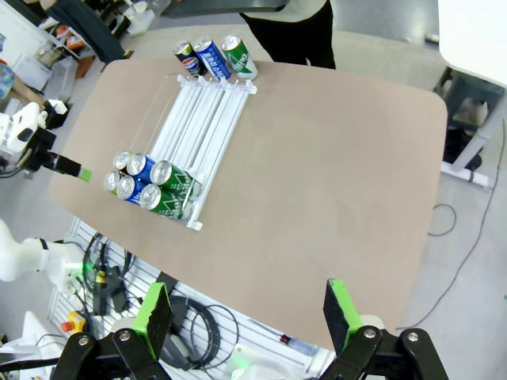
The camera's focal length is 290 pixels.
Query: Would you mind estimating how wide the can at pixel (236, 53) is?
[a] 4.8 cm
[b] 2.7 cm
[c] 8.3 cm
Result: a
